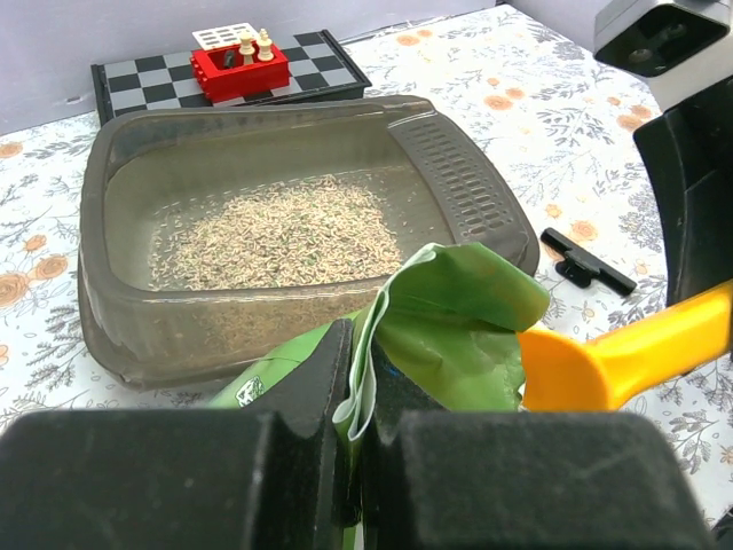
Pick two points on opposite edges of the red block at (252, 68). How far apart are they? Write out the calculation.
Real span ~ 10.8 cm
Endpoints: (196, 78), (288, 63)
Apparent span = sqrt((288 - 196)**2 + (78 - 63)**2) = 93 px
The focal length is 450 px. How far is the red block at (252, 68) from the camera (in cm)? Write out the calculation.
Depth = focal length * real span / apparent span = 450 * 10.8 / 93 = 52.3 cm
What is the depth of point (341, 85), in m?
0.556
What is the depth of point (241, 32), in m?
0.555
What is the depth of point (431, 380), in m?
0.153
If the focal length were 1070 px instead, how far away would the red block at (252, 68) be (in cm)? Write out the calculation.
Depth = focal length * real span / apparent span = 1070 * 10.8 / 93 = 124.3 cm
